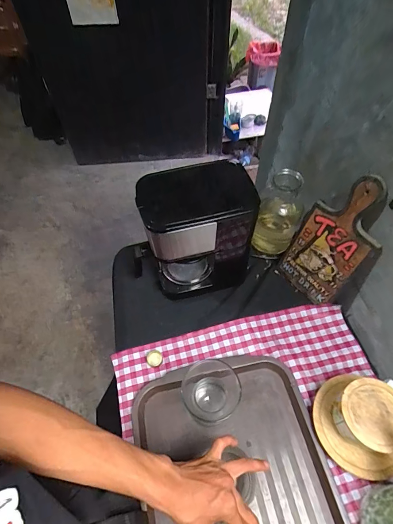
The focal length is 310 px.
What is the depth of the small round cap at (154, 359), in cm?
61.2
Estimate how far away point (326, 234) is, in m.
0.582
